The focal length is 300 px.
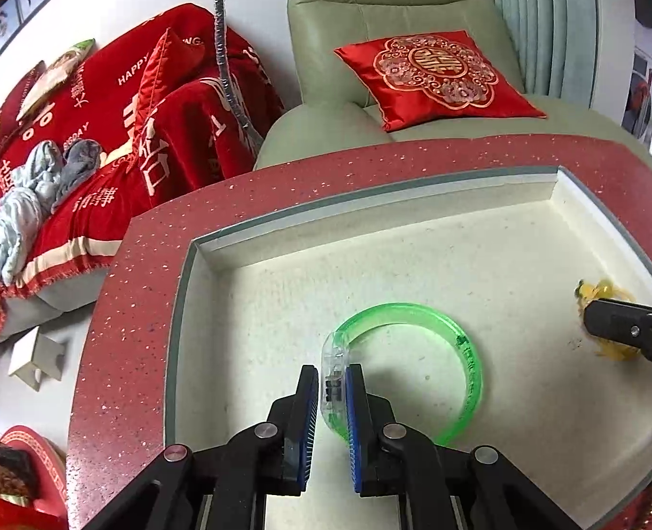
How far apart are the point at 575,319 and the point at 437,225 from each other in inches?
4.44

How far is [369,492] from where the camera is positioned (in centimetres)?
5.6

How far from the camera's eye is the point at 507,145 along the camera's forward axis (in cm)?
27.2

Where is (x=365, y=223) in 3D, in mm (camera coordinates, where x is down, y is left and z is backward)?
(-28, -26, -194)

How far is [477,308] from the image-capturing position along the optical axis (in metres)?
0.147

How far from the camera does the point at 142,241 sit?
0.266 meters

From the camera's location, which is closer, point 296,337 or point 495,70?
point 296,337

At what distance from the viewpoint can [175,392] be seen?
115 millimetres

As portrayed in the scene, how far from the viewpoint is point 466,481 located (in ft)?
0.171

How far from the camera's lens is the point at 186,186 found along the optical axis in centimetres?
58.5

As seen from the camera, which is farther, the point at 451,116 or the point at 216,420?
the point at 451,116

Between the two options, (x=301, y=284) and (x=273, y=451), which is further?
(x=301, y=284)

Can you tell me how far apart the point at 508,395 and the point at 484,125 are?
0.574 meters

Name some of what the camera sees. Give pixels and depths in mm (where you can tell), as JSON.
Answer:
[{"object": "red cushion", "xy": [435, 75], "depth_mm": 535}, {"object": "white tray", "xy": [378, 238], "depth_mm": 196}, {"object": "ornament", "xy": [601, 291]}, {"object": "green translucent bracelet", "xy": [466, 353]}, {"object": "red blanket", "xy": [115, 138], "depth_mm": 909}]

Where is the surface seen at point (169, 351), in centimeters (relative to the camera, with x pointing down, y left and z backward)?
(4.1, 7.8, -12.7)

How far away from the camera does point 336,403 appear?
11.3 cm

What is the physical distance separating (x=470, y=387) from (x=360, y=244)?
0.114 meters

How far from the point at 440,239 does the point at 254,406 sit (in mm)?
153
